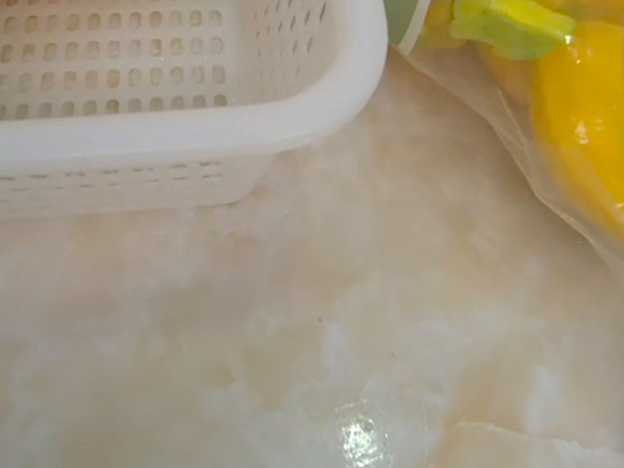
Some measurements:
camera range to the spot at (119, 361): 23.4 cm.
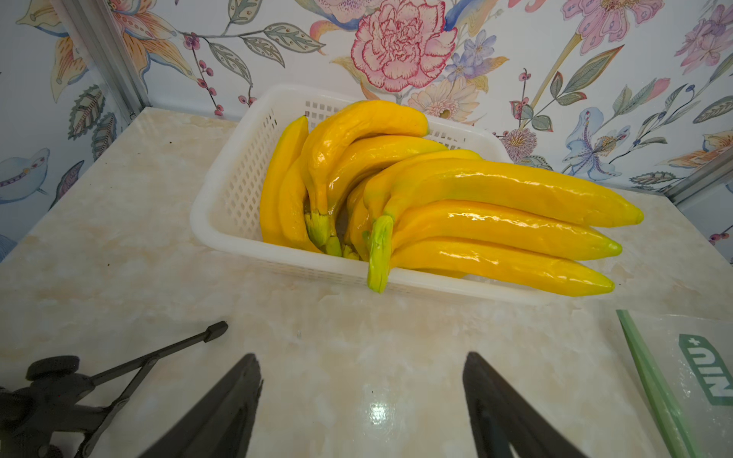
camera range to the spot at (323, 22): 37.8 cm.
